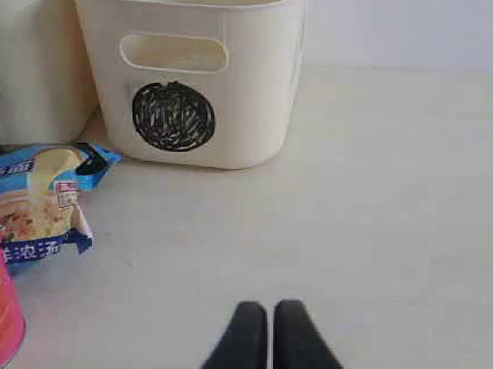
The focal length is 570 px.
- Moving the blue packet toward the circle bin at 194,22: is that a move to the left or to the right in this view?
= right
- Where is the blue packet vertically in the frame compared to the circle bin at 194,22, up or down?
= down
